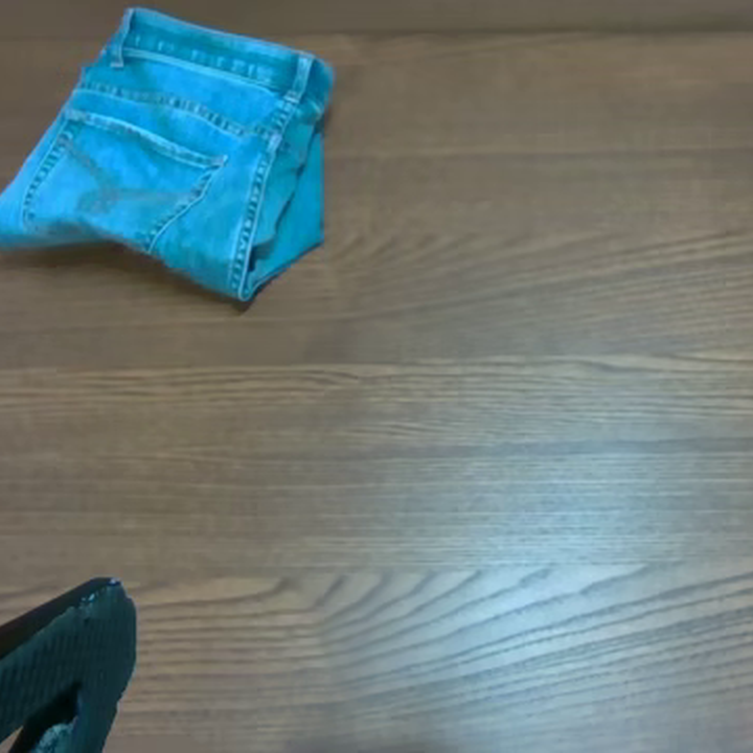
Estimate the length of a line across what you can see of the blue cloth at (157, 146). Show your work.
Physical size: about 22.1 cm
Edge pixels: (52, 125), (323, 181)
Size in pixels = sqrt((323 - 52)^2 + (181 - 125)^2) = 277 px
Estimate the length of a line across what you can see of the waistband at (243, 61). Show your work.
Physical size: about 18.1 cm
Edge pixels: (116, 33), (331, 81)
Size in pixels = sqrt((331 - 116)^2 + (81 - 33)^2) = 220 px
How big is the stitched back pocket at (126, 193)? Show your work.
Physical size: about 11.9 cm
Edge pixels: (42, 162), (179, 213)
Size in pixels = sqrt((179 - 42)^2 + (213 - 162)^2) = 146 px
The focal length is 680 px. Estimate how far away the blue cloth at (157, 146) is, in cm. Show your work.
Distance from the camera = focal length * physical size / size in pixels = 680 * 22.1 / 277 = 54.3 cm
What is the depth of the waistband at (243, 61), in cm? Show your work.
Distance from the camera = focal length * physical size / size in pixels = 680 * 18.1 / 220 = 55.9 cm
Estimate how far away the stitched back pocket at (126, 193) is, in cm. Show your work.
Distance from the camera = focal length * physical size / size in pixels = 680 * 11.9 / 146 = 55.4 cm
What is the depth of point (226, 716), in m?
0.426
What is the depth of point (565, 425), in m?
0.515
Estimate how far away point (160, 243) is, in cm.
50.4
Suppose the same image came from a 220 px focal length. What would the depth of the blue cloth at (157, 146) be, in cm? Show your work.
Distance from the camera = focal length * physical size / size in pixels = 220 * 22.1 / 277 = 17.6 cm
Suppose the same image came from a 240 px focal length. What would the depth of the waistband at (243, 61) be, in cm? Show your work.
Distance from the camera = focal length * physical size / size in pixels = 240 * 18.1 / 220 = 19.7 cm
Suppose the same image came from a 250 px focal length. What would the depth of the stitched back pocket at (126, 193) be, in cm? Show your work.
Distance from the camera = focal length * physical size / size in pixels = 250 * 11.9 / 146 = 20.4 cm
